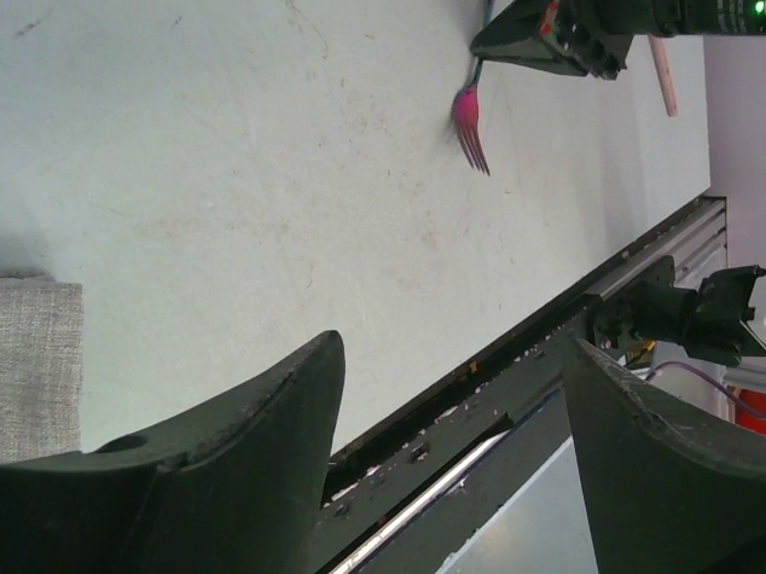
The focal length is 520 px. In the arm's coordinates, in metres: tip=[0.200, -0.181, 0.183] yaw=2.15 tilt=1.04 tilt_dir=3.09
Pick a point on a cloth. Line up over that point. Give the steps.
Cloth: pixel (11, 317)
Where the gripper would land: (218, 294)
Gap right in the picture ≈ -0.087 m
Gap up in the picture ≈ 0.004 m
Picture right, in the arm's axes = (cos(yaw), sin(yaw)) = (cos(2.15), sin(2.15)) = (-0.547, 0.837)
Picture up, in the arm's axes = (-sin(yaw), cos(yaw)) = (-0.837, -0.547)
Move = gap right * picture right + gap up * picture up = -0.087 * (-0.547, 0.837) + 0.004 * (-0.837, -0.547) = (0.044, -0.075) m
Target = tip + move = (0.200, -0.181) + (0.044, -0.075) = (0.244, -0.256) m
Length of the move = sqrt(0.044^2 + (-0.075)^2) = 0.087 m
Lined up before the move (within 0.02 m)? 0.087 >= 0.02, so no
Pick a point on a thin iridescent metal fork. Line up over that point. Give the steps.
Thin iridescent metal fork: pixel (466, 99)
Where the gripper would land: (218, 294)
Gap right in the picture ≈ 0.185 m
Gap up in the picture ≈ 0.130 m
Picture right, in the arm's axes = (cos(yaw), sin(yaw)) = (cos(2.15), sin(2.15)) = (-0.547, 0.837)
Picture up, in the arm's axes = (-sin(yaw), cos(yaw)) = (-0.837, -0.547)
Move = gap right * picture right + gap up * picture up = 0.185 * (-0.547, 0.837) + 0.130 * (-0.837, -0.547) = (-0.210, 0.084) m
Target = tip + move = (0.200, -0.181) + (-0.210, 0.084) = (-0.010, -0.097) m
Length of the move = sqrt((-0.210)^2 + 0.084^2) = 0.226 m
Lined up before the move (within 0.02 m)? 0.226 >= 0.02, so no
